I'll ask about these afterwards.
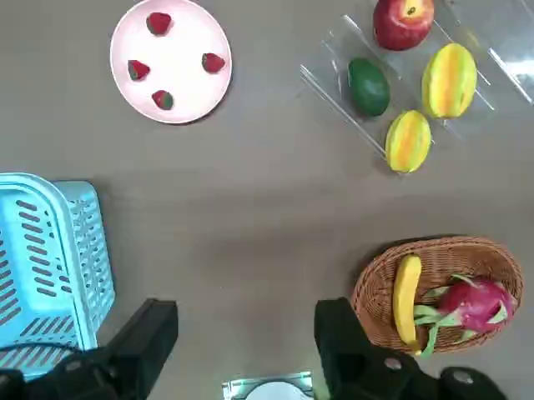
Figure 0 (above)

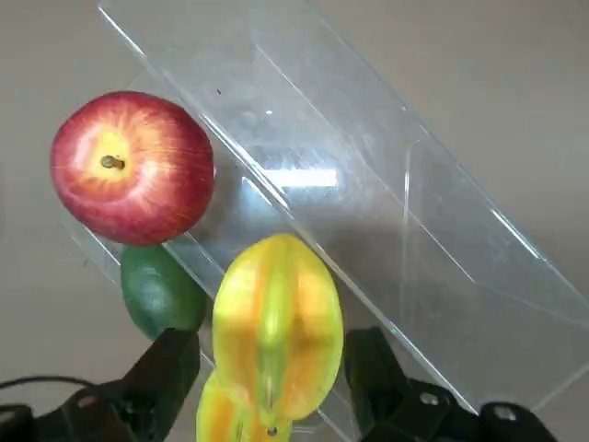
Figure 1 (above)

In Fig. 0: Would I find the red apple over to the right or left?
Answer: right
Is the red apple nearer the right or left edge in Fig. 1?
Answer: left
